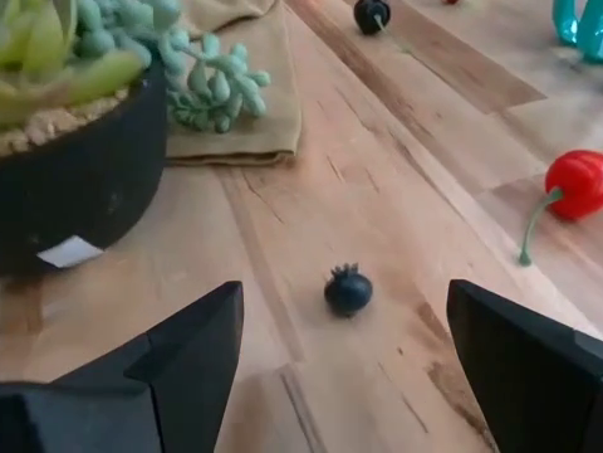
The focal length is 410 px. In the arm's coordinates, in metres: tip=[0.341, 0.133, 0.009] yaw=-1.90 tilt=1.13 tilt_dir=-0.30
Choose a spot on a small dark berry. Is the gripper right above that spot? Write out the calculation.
Small dark berry: pixel (348, 290)
Spot straight below the gripper: (349, 338)
Error right in the picture ≈ 0.001 m
Error up in the picture ≈ 0.011 m
Picture right, in the arm's axes = (cos(yaw), sin(yaw)) = (cos(-1.90), sin(-1.90)) = (-0.323, -0.946)
Picture up, in the arm's axes = (-sin(yaw), cos(yaw)) = (0.946, -0.323)
Move = error right × picture right + error up × picture up = 0.001 × (-0.323, -0.946) + 0.011 × (0.946, -0.323) = (0.010, -0.004) m
Goal = tip + move = (0.341, 0.133) + (0.010, -0.004) = (0.351, 0.129) m
Distance to move = √(0.010² + (-0.004)²) = 0.011 m
Lined up (within 0.02 m)? 0.011 < 0.02, so yes
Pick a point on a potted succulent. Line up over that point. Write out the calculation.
Potted succulent: pixel (29, 189)
Spot straight below the gripper: (349, 338)
Error right in the picture ≈ -0.080 m
Error up in the picture ≈ 0.014 m
Picture right, in the arm's axes = (cos(yaw), sin(yaw)) = (cos(-1.90), sin(-1.90)) = (-0.323, -0.946)
Picture up, in the arm's axes = (-sin(yaw), cos(yaw)) = (0.946, -0.323)
Move = error right × picture right + error up × picture up = -0.080 × (-0.323, -0.946) + 0.014 × (0.946, -0.323) = (0.039, 0.071) m
Goal = tip + move = (0.341, 0.133) + (0.039, 0.071) = (0.380, 0.204) m
Distance to move = √(0.039² + 0.071²) = 0.081 m
Lined up before moving (within 0.02 m)? 0.081 ≥ 0.02, so no
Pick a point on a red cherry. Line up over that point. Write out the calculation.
Red cherry: pixel (581, 183)
Spot straight below the gripper: (349, 338)
Error right in the picture ≈ 0.088 m
Error up in the picture ≈ 0.052 m
Picture right, in the arm's axes = (cos(yaw), sin(yaw)) = (cos(-1.90), sin(-1.90)) = (-0.323, -0.946)
Picture up, in the arm's axes = (-sin(yaw), cos(yaw)) = (0.946, -0.323)
Move = error right × picture right + error up × picture up = 0.088 × (-0.323, -0.946) + 0.052 × (0.946, -0.323) = (0.021, -0.100) m
Goal = tip + move = (0.341, 0.133) + (0.021, -0.100) = (0.362, 0.033) m
Distance to move = √(0.021² + (-0.100)²) = 0.102 m
Lined up before moving (within 0.02 m)? 0.102 ≥ 0.02, so no
